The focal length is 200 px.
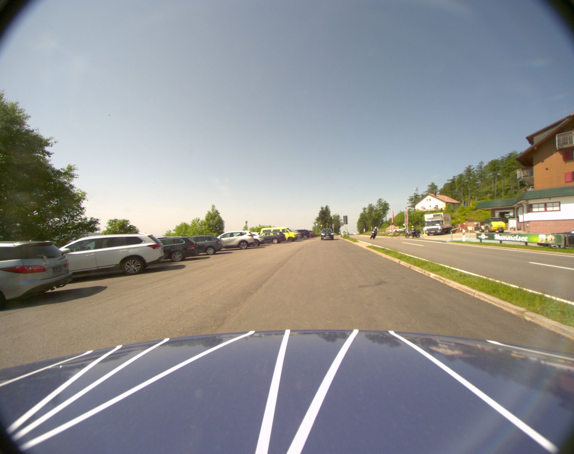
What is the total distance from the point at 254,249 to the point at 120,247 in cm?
1059

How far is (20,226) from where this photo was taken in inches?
404

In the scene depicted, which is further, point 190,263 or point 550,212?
point 550,212

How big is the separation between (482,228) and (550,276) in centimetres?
3552

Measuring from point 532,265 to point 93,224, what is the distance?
990 inches

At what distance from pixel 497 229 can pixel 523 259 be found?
2892 centimetres

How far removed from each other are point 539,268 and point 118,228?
29917 mm

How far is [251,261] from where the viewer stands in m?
10.9

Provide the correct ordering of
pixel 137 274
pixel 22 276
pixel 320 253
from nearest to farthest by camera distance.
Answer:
pixel 22 276, pixel 137 274, pixel 320 253

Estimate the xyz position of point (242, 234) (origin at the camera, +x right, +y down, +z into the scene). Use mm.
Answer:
(-4075, 506, 17979)

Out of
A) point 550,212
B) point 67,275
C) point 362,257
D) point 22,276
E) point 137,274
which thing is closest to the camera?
point 22,276

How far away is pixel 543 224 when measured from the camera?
27497 mm

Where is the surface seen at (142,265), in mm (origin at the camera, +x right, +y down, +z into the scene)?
(-6131, 1524, 8461)

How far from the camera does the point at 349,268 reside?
821cm

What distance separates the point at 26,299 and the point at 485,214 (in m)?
90.1

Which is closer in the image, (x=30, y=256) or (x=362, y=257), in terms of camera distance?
(x=30, y=256)

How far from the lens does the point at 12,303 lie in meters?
4.58

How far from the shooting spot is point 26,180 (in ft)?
28.1

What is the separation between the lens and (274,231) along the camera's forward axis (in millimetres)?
28100

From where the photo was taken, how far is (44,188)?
35.0 ft

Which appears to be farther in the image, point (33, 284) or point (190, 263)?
point (190, 263)

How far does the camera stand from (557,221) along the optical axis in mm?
26552

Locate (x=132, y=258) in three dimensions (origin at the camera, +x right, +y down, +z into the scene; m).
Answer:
(-6.19, 1.17, 8.04)
